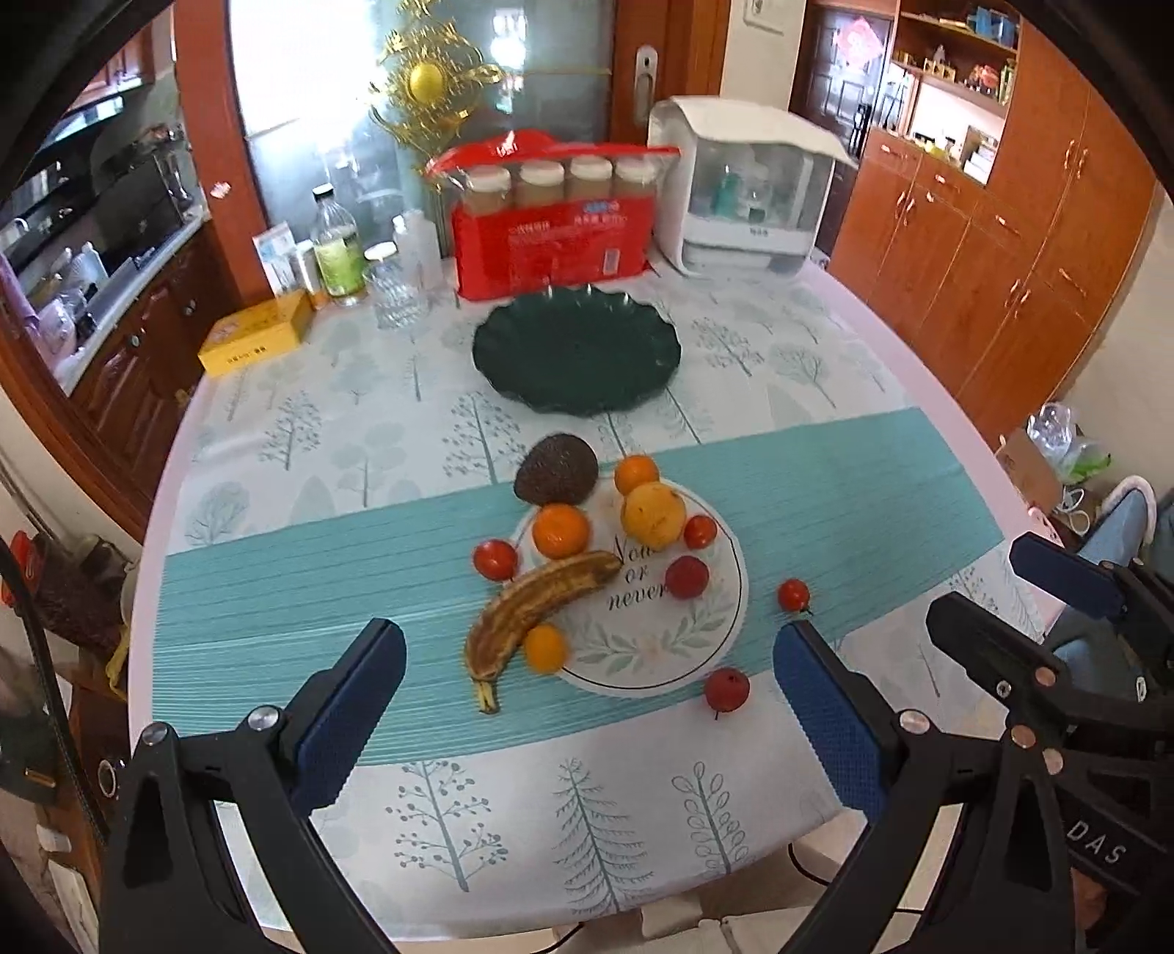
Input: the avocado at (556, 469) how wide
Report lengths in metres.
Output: about 0.06m
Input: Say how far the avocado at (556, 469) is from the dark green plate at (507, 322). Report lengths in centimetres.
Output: about 27cm
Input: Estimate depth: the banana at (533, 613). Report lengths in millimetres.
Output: about 316mm
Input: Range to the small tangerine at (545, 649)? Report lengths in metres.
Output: about 0.30m
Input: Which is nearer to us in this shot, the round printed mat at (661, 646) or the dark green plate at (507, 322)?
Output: the round printed mat
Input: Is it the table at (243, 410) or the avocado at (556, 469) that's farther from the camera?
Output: the table
